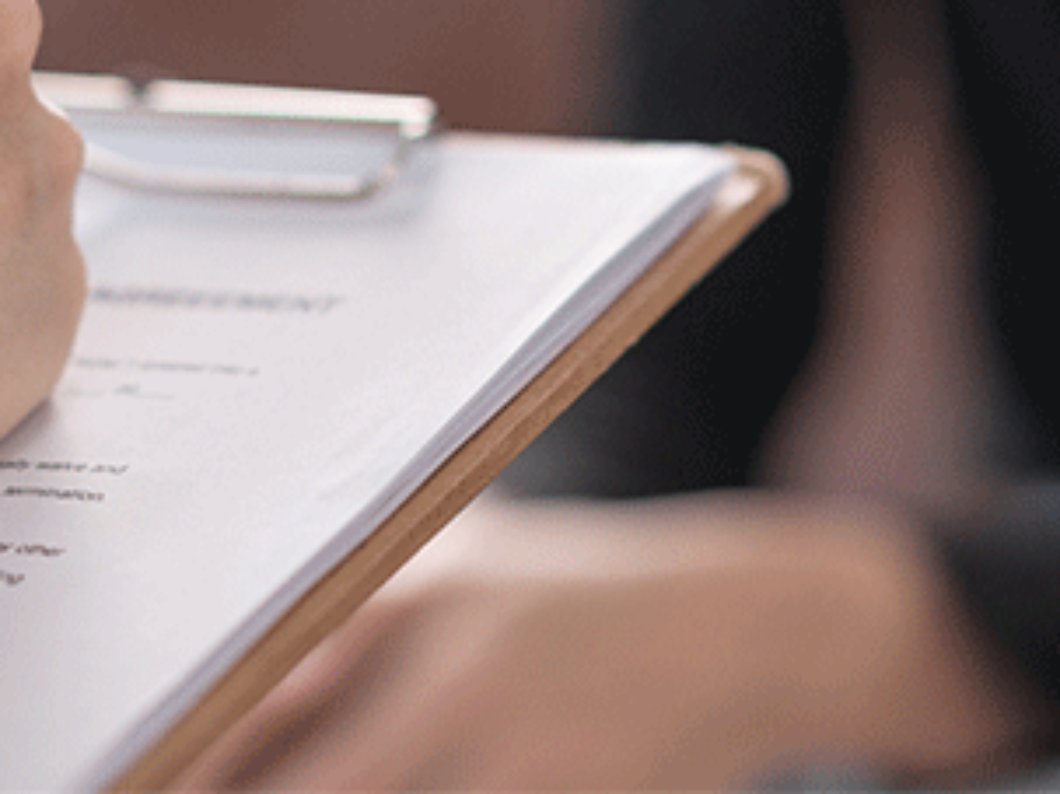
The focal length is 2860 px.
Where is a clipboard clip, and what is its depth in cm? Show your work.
Position in the image: (239, 138)
Edges: (40, 92), (432, 134)
Apparent size = sqrt((432 - 40)**2 + (134 - 92)**2) = 394 px
Actual size ~ 6.8 cm
Distance from the camera = focal length * actual size / apparent size = 2860 * 6.8 / 394 = 49.4 cm
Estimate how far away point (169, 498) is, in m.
0.38
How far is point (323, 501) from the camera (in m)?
0.36
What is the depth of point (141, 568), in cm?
36.0
